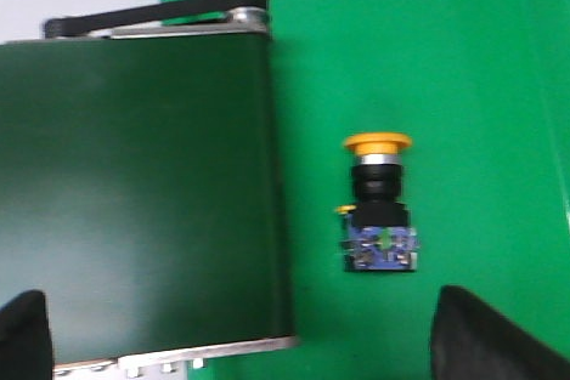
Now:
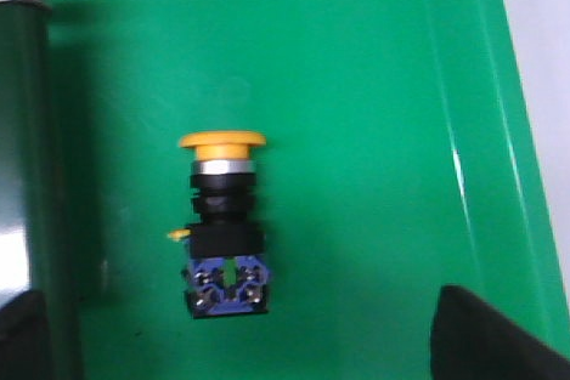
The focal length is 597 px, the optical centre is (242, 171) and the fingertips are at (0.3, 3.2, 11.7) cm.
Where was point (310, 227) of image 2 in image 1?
[443, 213]
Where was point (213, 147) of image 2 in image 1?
[372, 144]
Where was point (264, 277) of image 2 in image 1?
[411, 245]
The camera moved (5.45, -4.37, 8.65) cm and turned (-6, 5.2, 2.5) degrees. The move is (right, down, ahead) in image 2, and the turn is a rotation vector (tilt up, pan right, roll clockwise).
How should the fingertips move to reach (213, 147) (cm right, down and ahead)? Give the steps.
Match in image 1: (372, 144)
Lens distortion: small
Corrected for the turn = (372, 144) rotated by (6, -5.2, -2.5) degrees = (315, 77)
Parallax in x = 315 - 213 = 102 px
Pixels from centre = 315 - 242 = 73 px
Depth = (focal length * move right - pixels from centre * move ahead) / parallax = (597 * 5.45 - 73 * 8.65) / 102 = (3253.65 - 631.45) / 102 = 2622.2 / 102 = 25.7 cm
Right of the camera = (x - centre x) * depth / focal length = (213 - 242) * 25.7 / 597 = -1.2 cm
Down from the camera = (y - centre y) * depth / focal length = (147 - 171) * 25.7 / 597 = -1.0 cm
From the fingertips = (right, down, depth) - fingertips = (-1.2, -1.0, 25.7) - (0.3, 3.2, 11.7) = (-1.5, -4.2, 14.0) cm
Between the fingers? no
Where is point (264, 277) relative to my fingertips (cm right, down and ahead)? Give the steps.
Match in image 1: (411, 245)
Lens distortion: small
Corrected for the turn = (411, 245) rotated by (6, -5.2, -2.5) degrees = (354, 175)
Parallax in y = 175 - 277 = -102 px
Pixels from centre = 175 - 171 = 4 px
Depth = (focal length * move down - pixels from centre * move ahead) / parallax = (597 * (-4.37) - 4 * 8.65) / (-102) = (-2608.89 - 34.6) / (-102) = -2643.49 / (-102) = 25.9 cm
Right of the camera = (x - centre x) * depth / focal length = (264 - 242) * 25.9 / 597 = 1.0 cm
Down from the camera = (y - centre y) * depth / focal length = (277 - 171) * 25.9 / 597 = 4.6 cm
From the fingertips = (right, down, depth) - fingertips = (1.0, 4.6, 25.9) - (0.3, 3.2, 11.7) = (0.7, 1.4, 14.2) cm
Between the fingers? no
